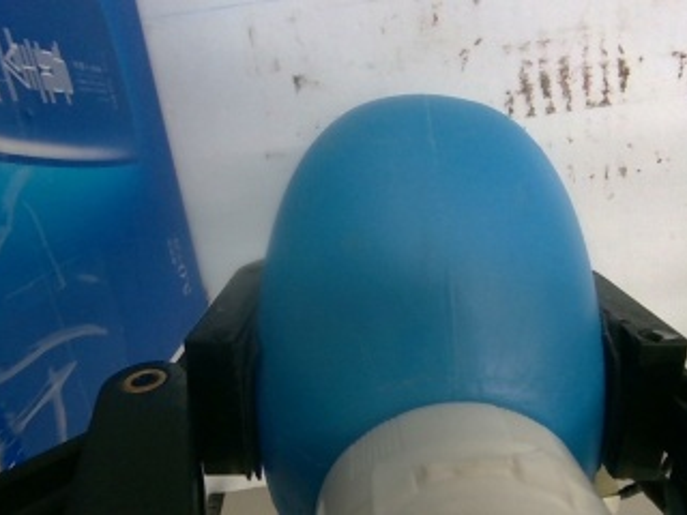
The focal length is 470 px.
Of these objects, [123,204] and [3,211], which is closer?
[3,211]

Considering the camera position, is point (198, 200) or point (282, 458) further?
point (198, 200)

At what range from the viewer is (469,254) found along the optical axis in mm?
72

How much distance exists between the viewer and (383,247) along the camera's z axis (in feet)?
0.240

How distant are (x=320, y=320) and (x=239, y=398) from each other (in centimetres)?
1.8

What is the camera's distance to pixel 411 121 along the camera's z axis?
0.086m

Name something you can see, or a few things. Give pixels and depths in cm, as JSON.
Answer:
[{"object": "blue bottle", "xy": [428, 290], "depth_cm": 7.0}, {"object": "smudges", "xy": [567, 78], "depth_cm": 25.2}]

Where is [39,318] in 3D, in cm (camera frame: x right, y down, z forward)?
(-8.5, 1.7, 13.5)

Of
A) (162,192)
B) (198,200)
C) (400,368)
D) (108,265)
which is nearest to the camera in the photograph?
(400,368)

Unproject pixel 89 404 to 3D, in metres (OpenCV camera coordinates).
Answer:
(-0.082, 0.048, 0.154)

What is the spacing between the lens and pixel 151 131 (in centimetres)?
23.4

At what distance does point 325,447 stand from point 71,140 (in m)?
0.145

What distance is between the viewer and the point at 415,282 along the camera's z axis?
0.233 ft

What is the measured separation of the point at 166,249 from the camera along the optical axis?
0.232m

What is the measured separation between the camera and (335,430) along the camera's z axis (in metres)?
0.068

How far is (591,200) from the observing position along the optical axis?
0.895 feet

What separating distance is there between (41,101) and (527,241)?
15.0 centimetres

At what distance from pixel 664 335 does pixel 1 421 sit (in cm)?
14.6
